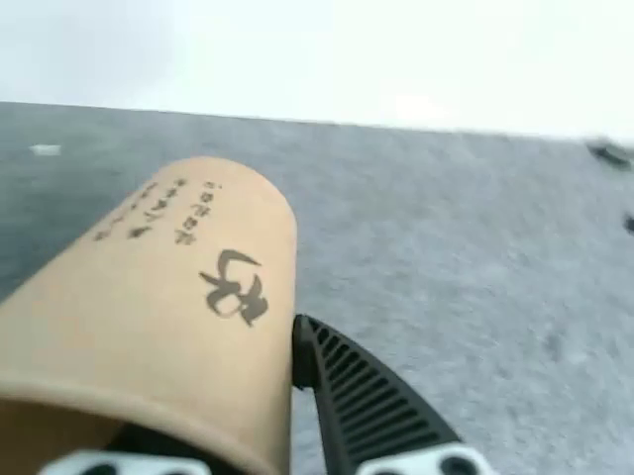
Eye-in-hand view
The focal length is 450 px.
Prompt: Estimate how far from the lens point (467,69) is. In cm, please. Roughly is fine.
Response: 36

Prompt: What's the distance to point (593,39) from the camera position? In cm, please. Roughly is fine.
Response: 33

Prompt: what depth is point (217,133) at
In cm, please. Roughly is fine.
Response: 40

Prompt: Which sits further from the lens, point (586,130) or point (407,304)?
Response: point (586,130)

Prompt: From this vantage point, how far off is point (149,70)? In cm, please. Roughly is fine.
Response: 35

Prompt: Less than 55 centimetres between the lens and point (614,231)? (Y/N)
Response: Y

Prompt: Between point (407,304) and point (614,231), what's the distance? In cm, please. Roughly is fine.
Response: 22

